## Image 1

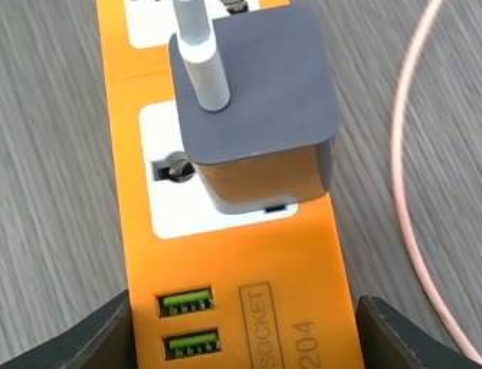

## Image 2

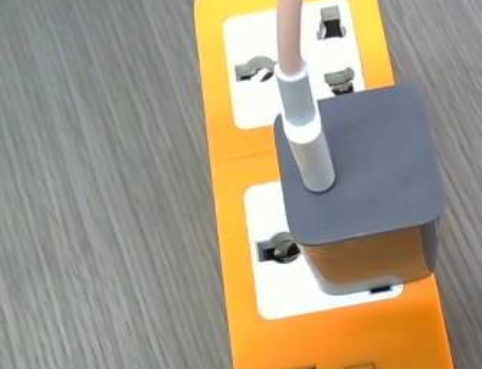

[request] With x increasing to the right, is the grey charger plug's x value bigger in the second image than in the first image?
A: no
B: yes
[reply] B
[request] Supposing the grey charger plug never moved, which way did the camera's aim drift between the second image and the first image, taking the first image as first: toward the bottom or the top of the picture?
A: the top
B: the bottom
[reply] A
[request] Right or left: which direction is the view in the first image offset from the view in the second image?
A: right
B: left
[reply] A
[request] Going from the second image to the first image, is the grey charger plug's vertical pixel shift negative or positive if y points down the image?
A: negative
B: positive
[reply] A
